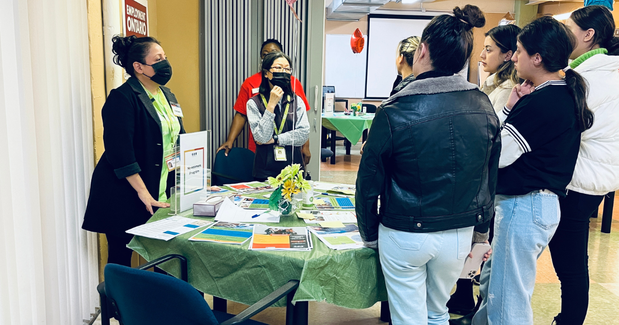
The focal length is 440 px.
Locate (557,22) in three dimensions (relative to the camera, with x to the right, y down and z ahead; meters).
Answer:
(1.00, -0.57, 1.78)

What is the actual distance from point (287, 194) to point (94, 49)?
1.44 metres

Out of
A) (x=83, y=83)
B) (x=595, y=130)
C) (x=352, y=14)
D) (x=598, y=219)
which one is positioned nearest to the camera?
(x=595, y=130)

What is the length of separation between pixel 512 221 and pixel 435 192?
0.60 m

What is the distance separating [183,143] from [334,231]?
82 cm

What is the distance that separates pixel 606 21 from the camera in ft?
7.22

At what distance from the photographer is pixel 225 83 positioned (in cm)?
450

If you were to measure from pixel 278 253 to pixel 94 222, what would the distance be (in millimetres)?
1127

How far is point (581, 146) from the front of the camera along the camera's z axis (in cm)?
202

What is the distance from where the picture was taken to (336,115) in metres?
7.26

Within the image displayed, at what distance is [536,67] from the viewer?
1.82 metres

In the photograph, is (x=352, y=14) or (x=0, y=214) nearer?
(x=0, y=214)

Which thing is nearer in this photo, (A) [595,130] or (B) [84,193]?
(A) [595,130]

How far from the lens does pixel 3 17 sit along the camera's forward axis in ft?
5.43

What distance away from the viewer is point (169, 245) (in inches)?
71.8

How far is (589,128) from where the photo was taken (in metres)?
1.90

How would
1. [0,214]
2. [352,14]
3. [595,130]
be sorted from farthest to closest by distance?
[352,14] > [595,130] > [0,214]

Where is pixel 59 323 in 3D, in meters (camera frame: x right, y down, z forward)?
(-1.25, 0.80, 2.21)

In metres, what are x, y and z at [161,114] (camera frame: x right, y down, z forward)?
(-0.81, -0.26, 2.40)

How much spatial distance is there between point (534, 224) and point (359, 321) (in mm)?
1239

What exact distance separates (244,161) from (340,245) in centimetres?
192

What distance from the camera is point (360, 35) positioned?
28.9 ft

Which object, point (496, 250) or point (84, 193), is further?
point (84, 193)
